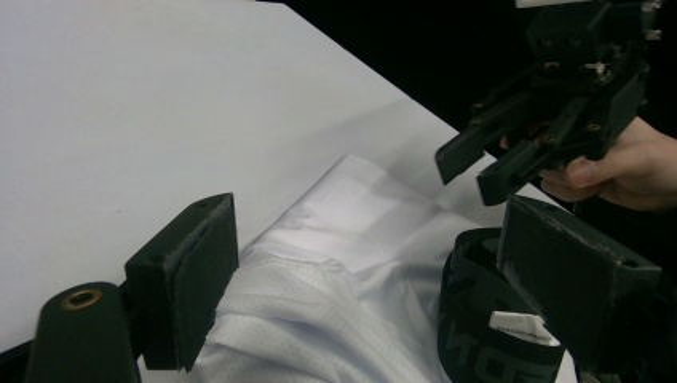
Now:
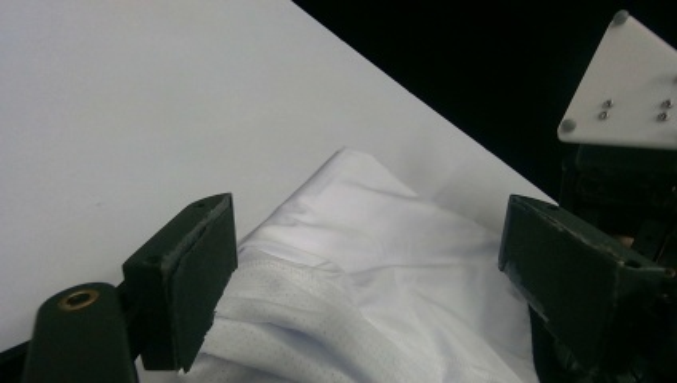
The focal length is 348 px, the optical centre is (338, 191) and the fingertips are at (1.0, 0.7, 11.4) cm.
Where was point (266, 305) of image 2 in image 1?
[273, 300]
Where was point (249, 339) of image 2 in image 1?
[259, 332]
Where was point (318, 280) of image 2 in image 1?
[322, 273]
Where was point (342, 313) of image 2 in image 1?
[344, 305]
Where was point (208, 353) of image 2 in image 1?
[221, 344]
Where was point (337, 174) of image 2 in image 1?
[341, 180]
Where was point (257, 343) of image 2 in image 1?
[266, 336]
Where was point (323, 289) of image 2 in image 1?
[327, 283]
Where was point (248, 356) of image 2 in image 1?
[258, 347]
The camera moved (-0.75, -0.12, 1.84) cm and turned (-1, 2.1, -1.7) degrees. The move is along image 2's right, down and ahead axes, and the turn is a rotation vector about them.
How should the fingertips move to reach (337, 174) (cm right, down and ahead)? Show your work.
In image 1: (341, 180)
Lens distortion: small
Without the rotation = (341, 180) rotated by (1, -2.1, 1.7) degrees = (329, 174)
Shift in x = 329 - 337 = -8 px, too small to triangulate
Depth: about 25.9 cm
Right of the camera = (x - centre x) * depth / focal length = (337 - 338) * 25.9 / 348 = -0.1 cm
Down from the camera = (y - centre y) * depth / focal length = (174 - 191) * 25.9 / 348 = -1.3 cm
From the fingertips = (right, down, depth) - fingertips = (-0.1, -1.3, 25.9) - (1.0, 0.7, 11.4) = (-1.1, -2.0, 14.5) cm
Between the fingers? no
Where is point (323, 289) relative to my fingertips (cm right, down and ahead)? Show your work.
In image 1: (327, 283)
Lens distortion: small
Without the rotation = (327, 283) rotated by (1, -2.1, 1.7) degrees = (312, 276)
Shift in y = 276 - 289 = -13 px
Pixels from centre = 276 - 191 = 85 px
Depth = (focal length * move down - pixels from centre * move ahead) / shift = (348 * (-0.12) - 85 * 1.84) / (-13) = (-41.76 - 156.4) / (-13) = -198.16 / (-13) = 15.2 cm
Right of the camera = (x - centre x) * depth / focal length = (323 - 338) * 15.2 / 348 = -0.7 cm
Down from the camera = (y - centre y) * depth / focal length = (289 - 191) * 15.2 / 348 = 4.3 cm
From the fingertips = (right, down, depth) - fingertips = (-0.7, 4.3, 15.2) - (1.0, 0.7, 11.4) = (-1.7, 3.6, 3.8) cm
Between the fingers? no
